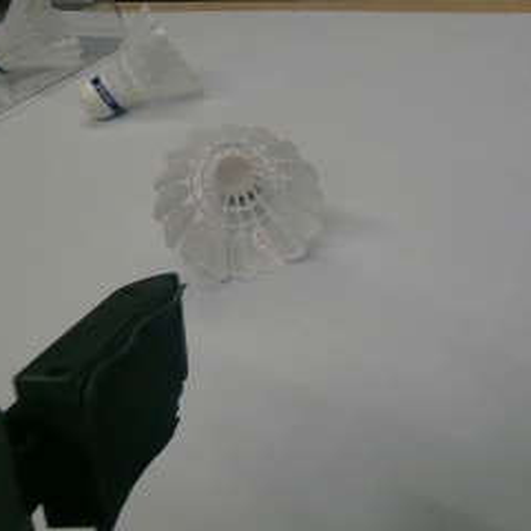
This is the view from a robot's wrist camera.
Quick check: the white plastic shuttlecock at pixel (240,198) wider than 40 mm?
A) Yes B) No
A

